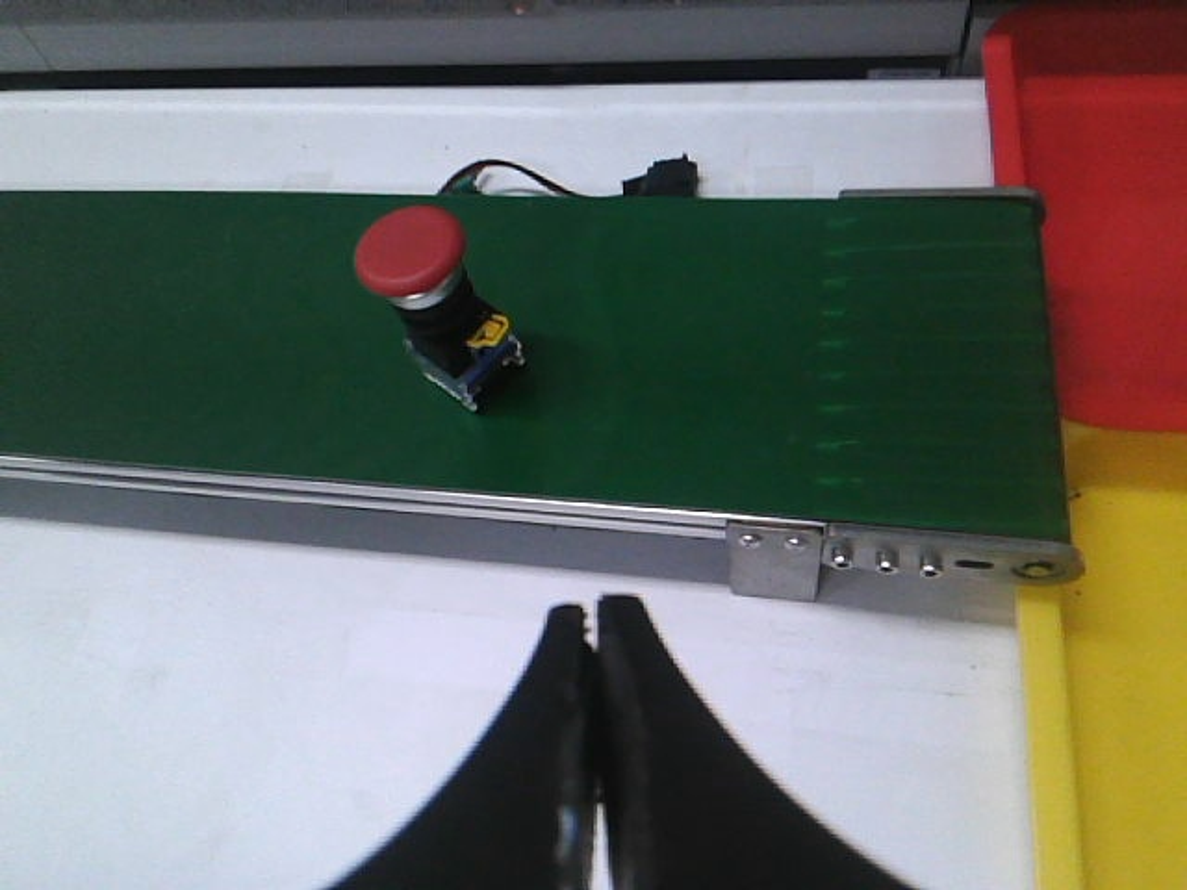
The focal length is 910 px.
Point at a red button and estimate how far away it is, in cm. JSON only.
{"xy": [414, 245], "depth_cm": 29.9}
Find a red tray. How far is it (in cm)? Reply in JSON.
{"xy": [1085, 78], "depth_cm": 48.4}
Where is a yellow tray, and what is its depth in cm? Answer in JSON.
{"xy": [1106, 635], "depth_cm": 34.2}
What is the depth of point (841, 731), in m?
0.341
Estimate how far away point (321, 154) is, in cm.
55.1
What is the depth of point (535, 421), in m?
0.348
